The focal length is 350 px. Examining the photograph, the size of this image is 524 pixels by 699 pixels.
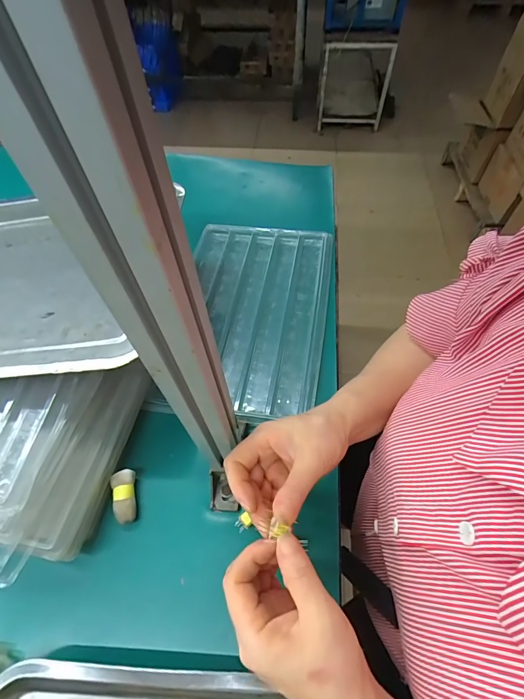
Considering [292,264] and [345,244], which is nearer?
[292,264]

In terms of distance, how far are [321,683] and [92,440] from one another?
0.273 metres

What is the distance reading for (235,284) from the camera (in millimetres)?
515

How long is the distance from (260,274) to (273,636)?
432 mm

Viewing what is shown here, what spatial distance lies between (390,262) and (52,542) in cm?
184.0

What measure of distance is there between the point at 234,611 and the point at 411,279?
1.567m

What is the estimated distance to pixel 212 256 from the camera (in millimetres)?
551

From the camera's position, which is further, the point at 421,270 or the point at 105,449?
the point at 421,270

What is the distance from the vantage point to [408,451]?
33.0 cm

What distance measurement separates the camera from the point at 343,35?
75.27 inches

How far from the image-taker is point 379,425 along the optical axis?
1.054 feet

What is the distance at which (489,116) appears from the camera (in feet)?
5.022

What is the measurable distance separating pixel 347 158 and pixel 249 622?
2452 millimetres

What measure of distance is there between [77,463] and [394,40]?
9.229 ft

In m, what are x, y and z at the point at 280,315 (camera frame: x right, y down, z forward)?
(0.026, -0.047, 0.485)

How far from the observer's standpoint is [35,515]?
0.296 metres

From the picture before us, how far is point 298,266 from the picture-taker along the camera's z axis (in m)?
0.530

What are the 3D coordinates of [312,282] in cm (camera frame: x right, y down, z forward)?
(7.4, -9.9, 51.4)

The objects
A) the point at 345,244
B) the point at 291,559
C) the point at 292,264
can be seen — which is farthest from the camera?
the point at 345,244

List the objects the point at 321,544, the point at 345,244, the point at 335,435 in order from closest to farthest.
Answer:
the point at 335,435
the point at 321,544
the point at 345,244

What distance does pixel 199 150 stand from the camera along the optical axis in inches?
80.61

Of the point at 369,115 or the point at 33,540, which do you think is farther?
the point at 369,115

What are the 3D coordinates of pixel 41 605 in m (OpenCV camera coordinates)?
(-0.206, 0.240, 0.327)
